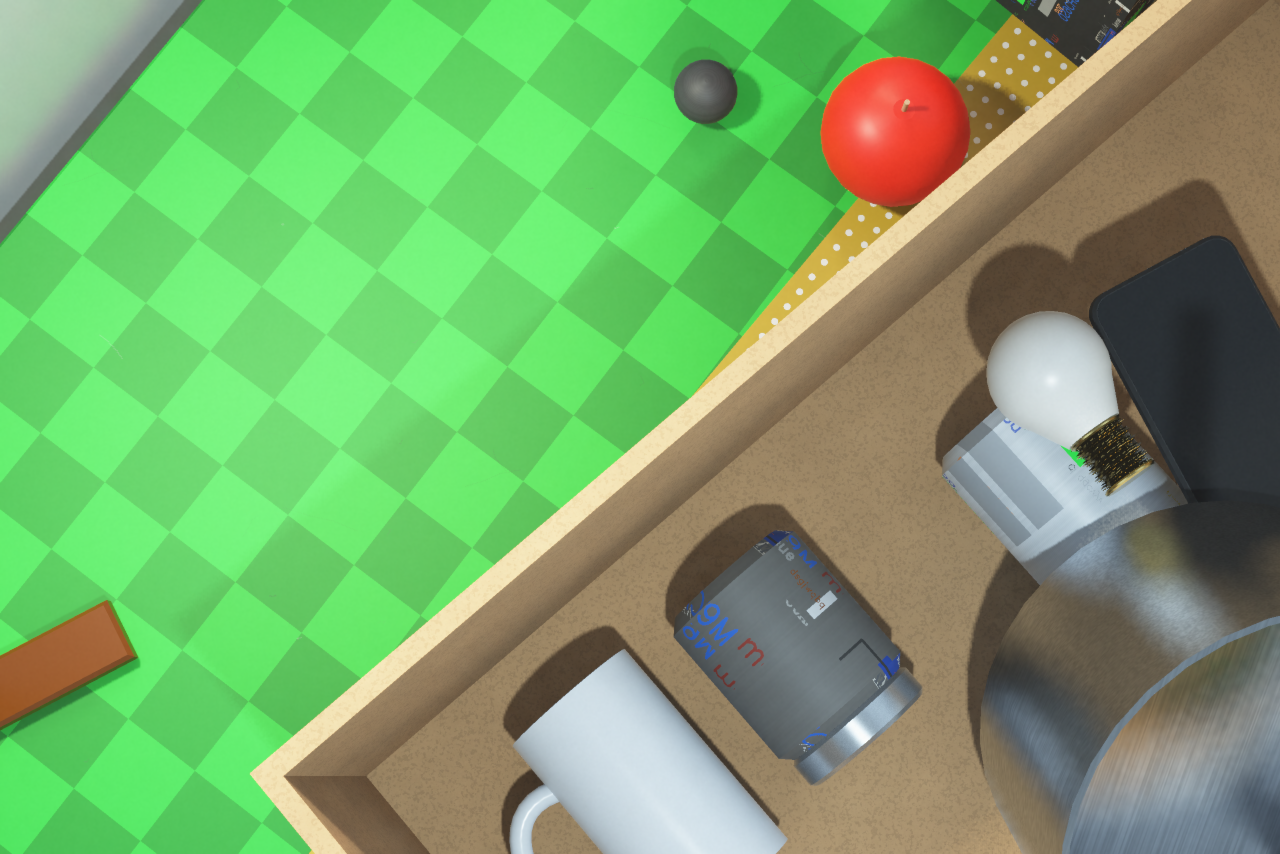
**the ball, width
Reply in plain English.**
The span of the ball from edge to edge is 30 mm.

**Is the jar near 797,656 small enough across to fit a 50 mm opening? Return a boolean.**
false

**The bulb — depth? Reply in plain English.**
From where the picture was taken, the bulb is about 820 mm away.

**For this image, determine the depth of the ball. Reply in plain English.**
The z-distance from the camera to the ball is 943 mm.

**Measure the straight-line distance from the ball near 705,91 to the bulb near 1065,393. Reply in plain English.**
Between the ball near 705,91 and the bulb near 1065,393, the distance is 241 mm.

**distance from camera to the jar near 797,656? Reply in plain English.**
The estimated depth of the jar near 797,656 from the camera is 851 mm.

